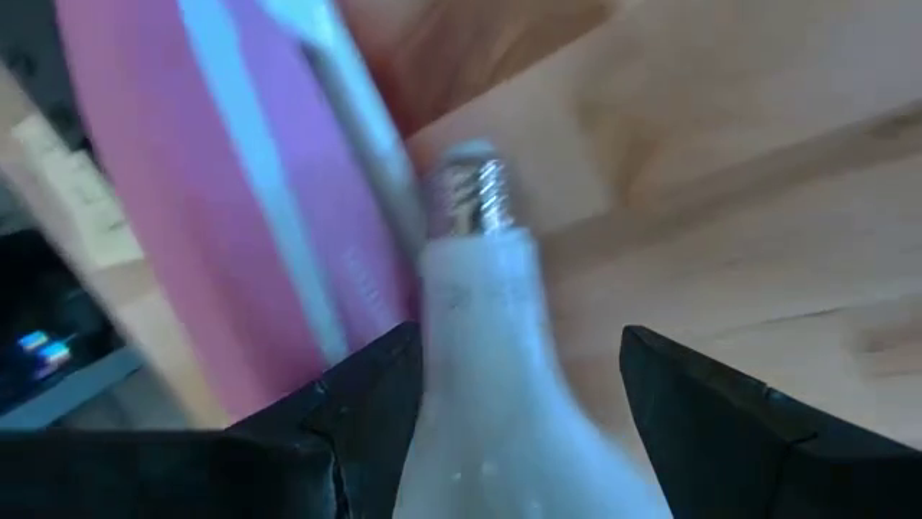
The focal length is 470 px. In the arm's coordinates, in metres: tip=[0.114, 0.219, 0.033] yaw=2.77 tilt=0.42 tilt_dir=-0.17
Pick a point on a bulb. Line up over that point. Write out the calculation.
Bulb: at (510, 459)
Where the gripper would land: (507, 344)
Error right in the picture ≈ 0.006 m
Error up in the picture ≈ -0.021 m
Picture right, in the arm's axes = (cos(yaw), sin(yaw)) = (cos(2.77), sin(2.77)) = (-0.932, 0.363)
Picture up, in the arm's axes = (-sin(yaw), cos(yaw)) = (-0.363, -0.932)
Move = error right × picture right + error up × picture up = 0.006 × (-0.932, 0.363) + (-0.021) × (-0.363, -0.932) = (0.002, 0.022) m
Goal = tip + move = (0.114, 0.219) + (0.002, 0.022) = (0.116, 0.241) m
Distance to move = √(0.002² + 0.022²) = 0.022 m
Lined up already (within 0.02 m)? 0.022 ≥ 0.02, so no
